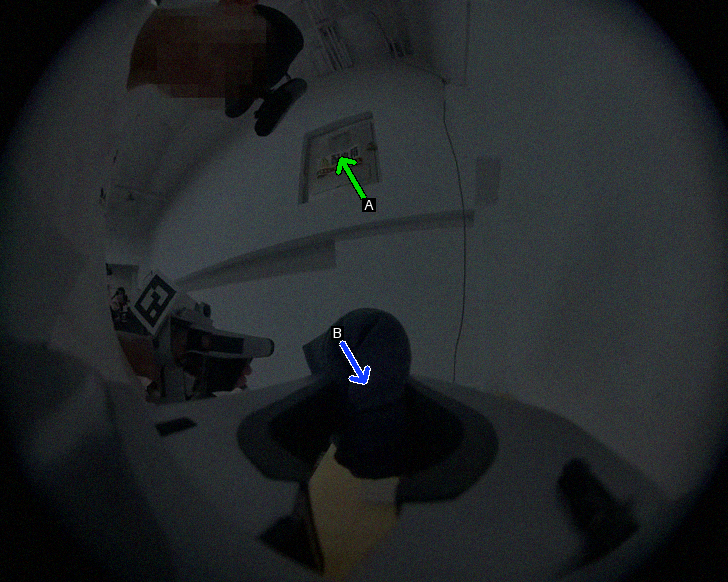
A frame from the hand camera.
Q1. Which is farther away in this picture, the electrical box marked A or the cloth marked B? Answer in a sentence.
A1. I'd go with the electrical box.

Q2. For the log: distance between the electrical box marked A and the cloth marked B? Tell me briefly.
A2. Around 112.3 centimetres.

